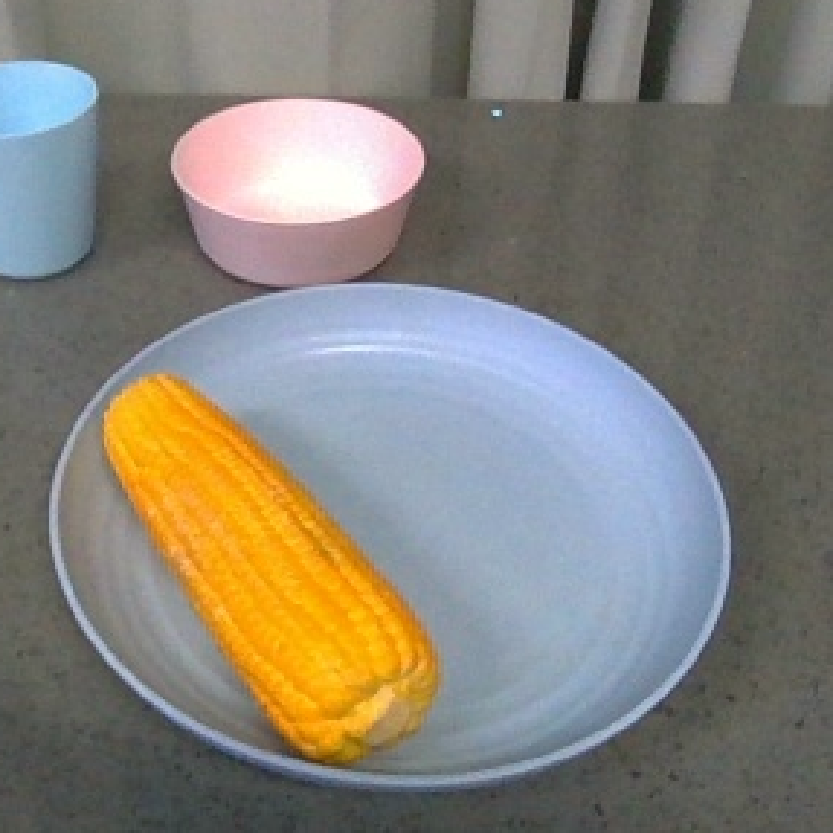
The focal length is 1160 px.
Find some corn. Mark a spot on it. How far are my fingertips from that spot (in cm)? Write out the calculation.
Where the fingertips would meet: pixel (373, 531), depth: about 10.0 cm
Corn: pixel (312, 622), depth: about 32.1 cm
Forward = object depth - fingertip depth = 32.1 - 10.0 = 22.1 cm
Right of the fingertips: about 0.0 cm
Down from the fingertips: about 7.5 cm
Distance = sqrt(forward^2 + right^2 + down^2) = sqrt(22.1^2 + 0.0^2 + 7.5^2) = 23.3 cm
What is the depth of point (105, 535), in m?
0.389
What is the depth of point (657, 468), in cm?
40.9
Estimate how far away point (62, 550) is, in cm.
36.5
